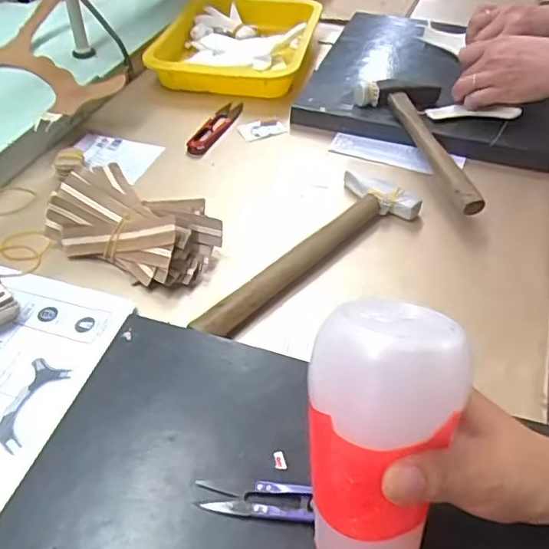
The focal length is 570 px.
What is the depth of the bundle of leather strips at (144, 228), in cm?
50.1
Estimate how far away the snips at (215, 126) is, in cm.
66.2
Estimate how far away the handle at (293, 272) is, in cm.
48.7
